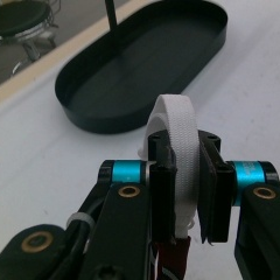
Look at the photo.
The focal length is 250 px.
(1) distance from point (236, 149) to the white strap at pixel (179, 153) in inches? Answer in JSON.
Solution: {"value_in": 7.4}
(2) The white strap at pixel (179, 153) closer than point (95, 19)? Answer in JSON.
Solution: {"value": true}
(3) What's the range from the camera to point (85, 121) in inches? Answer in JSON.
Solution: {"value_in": 11.5}
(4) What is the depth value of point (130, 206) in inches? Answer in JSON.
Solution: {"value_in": 2.6}
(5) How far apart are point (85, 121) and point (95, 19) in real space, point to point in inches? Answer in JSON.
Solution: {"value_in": 70.8}
